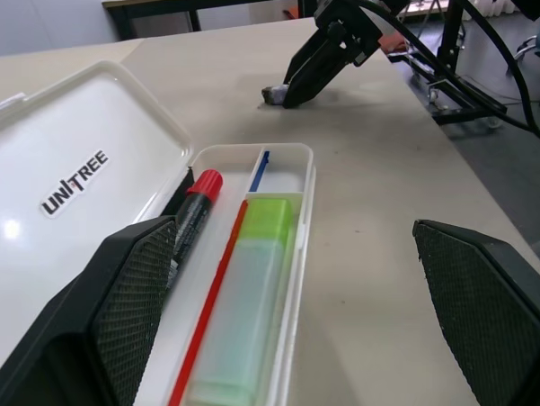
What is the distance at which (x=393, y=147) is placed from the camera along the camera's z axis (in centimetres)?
26.5

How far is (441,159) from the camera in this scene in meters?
0.246

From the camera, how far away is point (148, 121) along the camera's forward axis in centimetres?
23.6

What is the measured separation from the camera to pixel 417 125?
0.288 m

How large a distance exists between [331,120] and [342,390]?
0.758 feet

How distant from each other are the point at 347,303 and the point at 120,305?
0.119 meters

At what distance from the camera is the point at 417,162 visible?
0.246 m

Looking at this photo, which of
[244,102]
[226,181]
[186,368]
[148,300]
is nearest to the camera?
[148,300]

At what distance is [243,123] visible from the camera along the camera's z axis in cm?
32.2

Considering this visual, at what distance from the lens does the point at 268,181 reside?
247mm

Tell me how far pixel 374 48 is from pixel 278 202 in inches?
6.98

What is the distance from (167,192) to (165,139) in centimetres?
4.5

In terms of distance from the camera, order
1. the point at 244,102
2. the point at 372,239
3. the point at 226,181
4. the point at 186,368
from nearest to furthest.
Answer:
the point at 186,368 → the point at 372,239 → the point at 226,181 → the point at 244,102

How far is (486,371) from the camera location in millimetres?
67

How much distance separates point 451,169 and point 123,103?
21.9 centimetres

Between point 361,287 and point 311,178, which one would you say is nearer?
point 361,287

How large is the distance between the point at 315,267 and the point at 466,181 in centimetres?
12.0

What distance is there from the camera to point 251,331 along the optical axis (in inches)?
5.92

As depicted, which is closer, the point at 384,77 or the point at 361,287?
the point at 361,287

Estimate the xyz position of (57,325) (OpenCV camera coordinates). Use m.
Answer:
(-0.035, 0.020, 0.057)

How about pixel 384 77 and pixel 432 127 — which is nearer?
pixel 432 127

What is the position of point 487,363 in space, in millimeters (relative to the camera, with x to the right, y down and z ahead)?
(42, 31, 67)

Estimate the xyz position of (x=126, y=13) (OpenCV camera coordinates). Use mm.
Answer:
(-410, -540, 1004)
